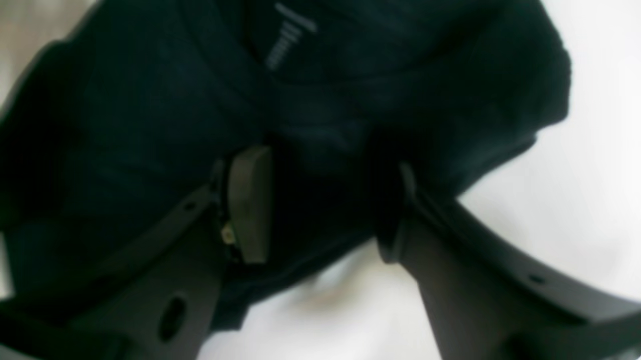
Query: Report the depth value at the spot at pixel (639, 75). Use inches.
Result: Along the camera's viewing axis, the spot at pixel (639, 75) is 4.5 in out.
